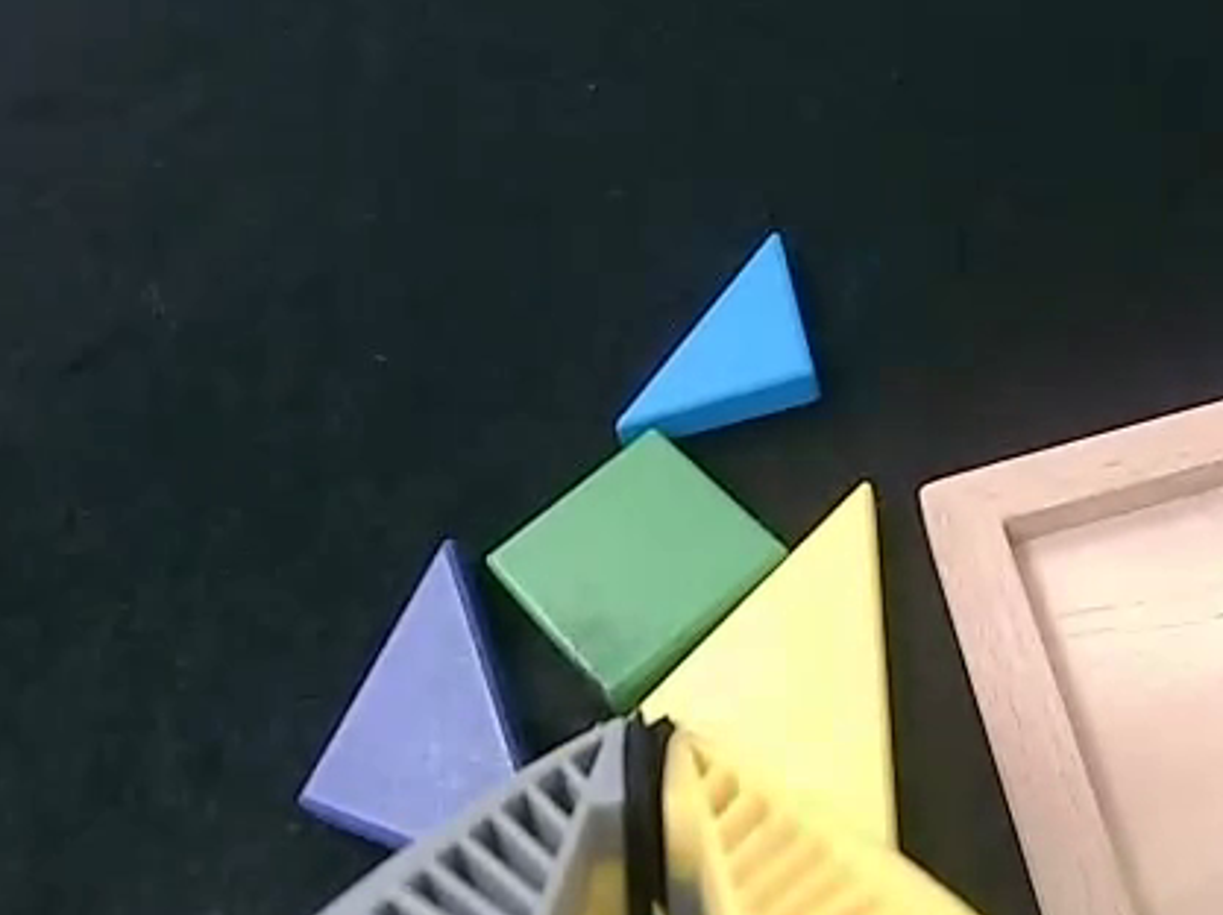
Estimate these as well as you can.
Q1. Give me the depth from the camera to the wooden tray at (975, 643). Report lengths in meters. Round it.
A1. about 0.19m

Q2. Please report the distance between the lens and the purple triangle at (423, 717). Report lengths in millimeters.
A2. about 197mm

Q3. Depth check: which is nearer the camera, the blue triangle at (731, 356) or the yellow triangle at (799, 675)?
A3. the yellow triangle

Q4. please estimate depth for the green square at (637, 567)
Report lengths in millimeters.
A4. about 200mm

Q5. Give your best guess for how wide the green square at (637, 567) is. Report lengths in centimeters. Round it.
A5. about 3cm

